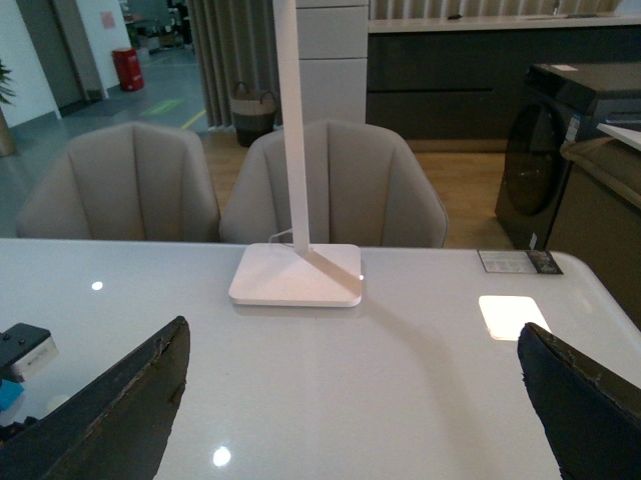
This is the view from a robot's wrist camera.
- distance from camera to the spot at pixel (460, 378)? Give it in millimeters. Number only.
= 539
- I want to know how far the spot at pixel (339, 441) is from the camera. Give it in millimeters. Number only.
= 470
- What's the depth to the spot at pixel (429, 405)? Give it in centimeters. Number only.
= 50.5
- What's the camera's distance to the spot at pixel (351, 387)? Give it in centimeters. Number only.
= 53.5
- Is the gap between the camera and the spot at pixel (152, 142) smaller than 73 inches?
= Yes
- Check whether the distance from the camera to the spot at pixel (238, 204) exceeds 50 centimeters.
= Yes
